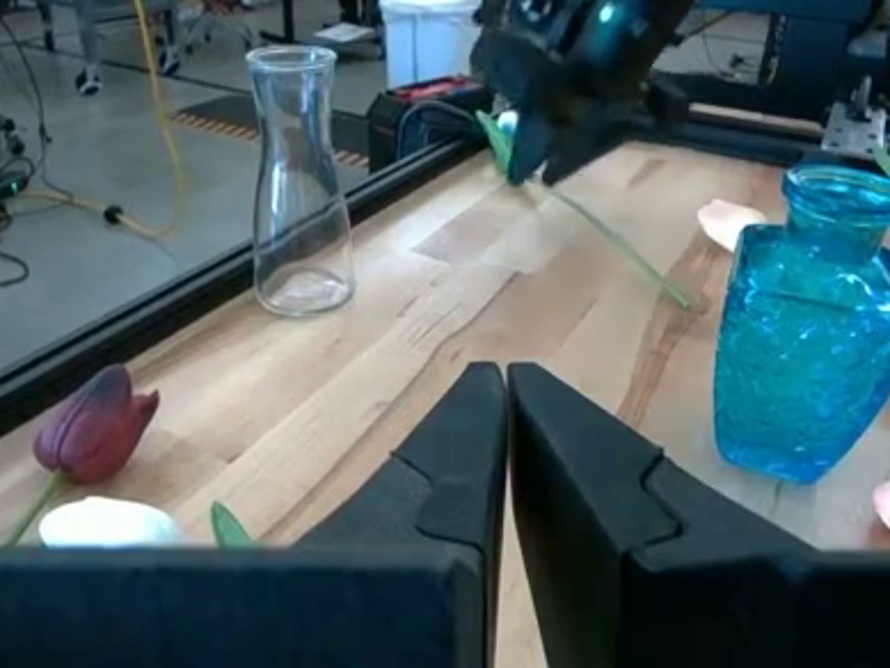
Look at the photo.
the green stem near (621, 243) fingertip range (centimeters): 43.0
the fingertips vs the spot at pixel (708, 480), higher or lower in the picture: higher
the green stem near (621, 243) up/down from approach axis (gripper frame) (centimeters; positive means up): -11.0
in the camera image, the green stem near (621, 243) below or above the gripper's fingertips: above
